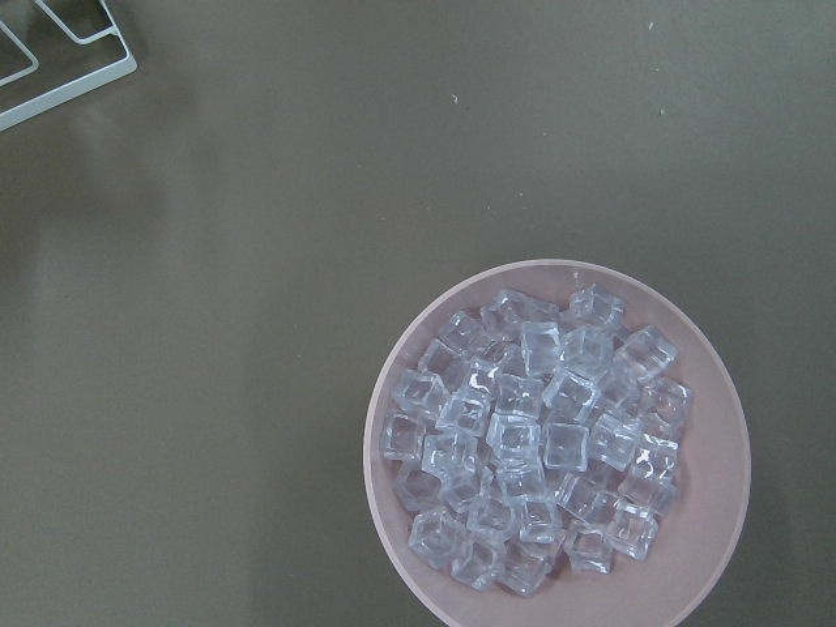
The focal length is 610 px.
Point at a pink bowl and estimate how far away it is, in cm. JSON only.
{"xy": [657, 591], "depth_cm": 32.0}
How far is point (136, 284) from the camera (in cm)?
40.3
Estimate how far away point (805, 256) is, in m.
0.44
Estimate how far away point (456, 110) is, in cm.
44.1
